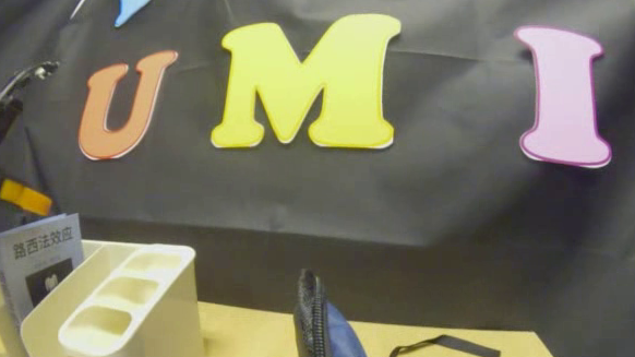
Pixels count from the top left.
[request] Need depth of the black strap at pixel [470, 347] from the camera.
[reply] By my estimate, the black strap at pixel [470, 347] is 508 mm from the camera.
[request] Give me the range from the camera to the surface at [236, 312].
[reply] Along the camera's viewing axis, the surface at [236, 312] is 663 mm out.
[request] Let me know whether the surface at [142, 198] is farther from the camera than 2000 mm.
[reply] No
